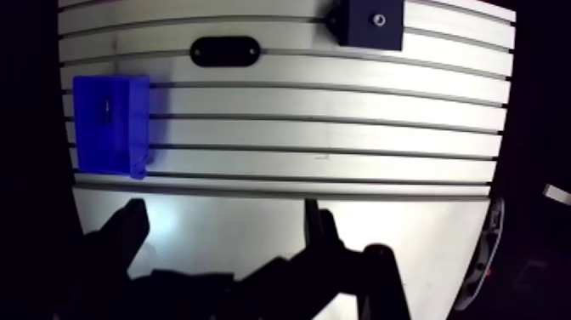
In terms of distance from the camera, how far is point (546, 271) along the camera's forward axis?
73.19 inches

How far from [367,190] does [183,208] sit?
31.4 cm

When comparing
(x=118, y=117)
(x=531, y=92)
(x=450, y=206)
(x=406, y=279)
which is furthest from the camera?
(x=531, y=92)

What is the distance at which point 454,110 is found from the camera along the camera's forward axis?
0.481 m

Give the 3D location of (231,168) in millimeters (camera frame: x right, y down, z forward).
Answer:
(-82, -1, 524)

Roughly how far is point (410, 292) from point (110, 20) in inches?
29.91

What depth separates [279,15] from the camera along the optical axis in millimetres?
440

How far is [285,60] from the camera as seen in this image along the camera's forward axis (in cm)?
46.2

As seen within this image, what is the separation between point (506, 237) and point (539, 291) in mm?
905

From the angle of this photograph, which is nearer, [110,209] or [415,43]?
[415,43]

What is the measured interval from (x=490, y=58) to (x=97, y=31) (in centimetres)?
66.4

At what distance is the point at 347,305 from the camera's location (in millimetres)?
622

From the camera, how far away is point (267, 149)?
51.7cm

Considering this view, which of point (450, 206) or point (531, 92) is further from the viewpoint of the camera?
point (531, 92)

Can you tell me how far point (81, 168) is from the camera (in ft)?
1.461

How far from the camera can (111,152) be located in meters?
0.510

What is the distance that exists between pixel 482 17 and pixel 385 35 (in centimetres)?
22.2

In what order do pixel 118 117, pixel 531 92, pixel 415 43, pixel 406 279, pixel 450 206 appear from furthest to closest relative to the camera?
1. pixel 531 92
2. pixel 406 279
3. pixel 450 206
4. pixel 118 117
5. pixel 415 43

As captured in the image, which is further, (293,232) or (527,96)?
(527,96)

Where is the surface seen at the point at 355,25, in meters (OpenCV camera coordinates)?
(0.093, -0.181, 0.377)

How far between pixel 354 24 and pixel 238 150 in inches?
10.32

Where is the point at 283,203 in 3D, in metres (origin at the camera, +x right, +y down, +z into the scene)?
(0.002, 0.057, 0.536)

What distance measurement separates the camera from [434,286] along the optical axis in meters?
0.604
